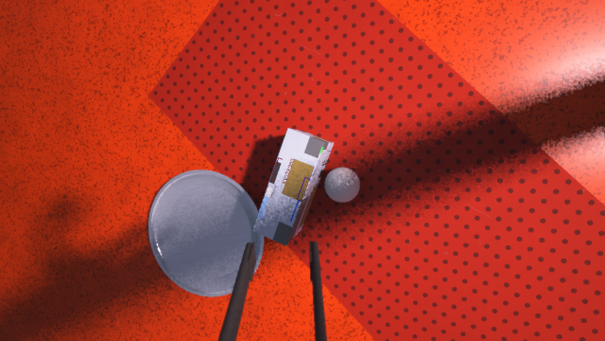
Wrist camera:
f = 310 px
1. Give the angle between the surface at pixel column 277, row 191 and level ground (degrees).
about 0°
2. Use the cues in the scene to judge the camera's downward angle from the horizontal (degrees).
about 75°
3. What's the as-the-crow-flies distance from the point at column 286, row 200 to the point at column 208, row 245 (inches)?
about 7 inches
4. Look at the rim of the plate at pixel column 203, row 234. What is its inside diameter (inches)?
about 7 inches
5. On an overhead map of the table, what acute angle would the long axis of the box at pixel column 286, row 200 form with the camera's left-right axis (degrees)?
about 70°
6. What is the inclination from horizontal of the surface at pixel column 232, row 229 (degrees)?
about 0°
